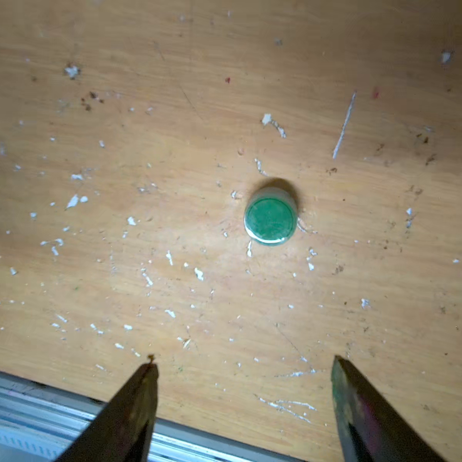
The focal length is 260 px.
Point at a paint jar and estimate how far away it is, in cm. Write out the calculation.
Position in the image: (271, 212)
Edges: (244, 216), (297, 216)
Size in pixels = 297 - 244 = 53 px
Real size ≈ 3.1 cm
Distance = focal length × real size / size in pixels = 260 × 3.1 / 53 = 15.2 cm
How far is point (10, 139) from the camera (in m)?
0.18
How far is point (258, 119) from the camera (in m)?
0.14
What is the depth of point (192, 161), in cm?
16.1
